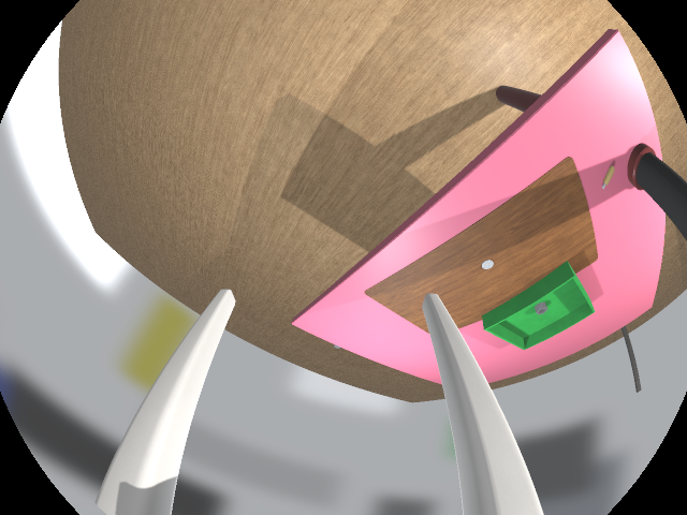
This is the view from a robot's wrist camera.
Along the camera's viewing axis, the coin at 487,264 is 398 mm out.
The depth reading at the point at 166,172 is 1416 mm.
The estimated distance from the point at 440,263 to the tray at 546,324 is 474 mm.
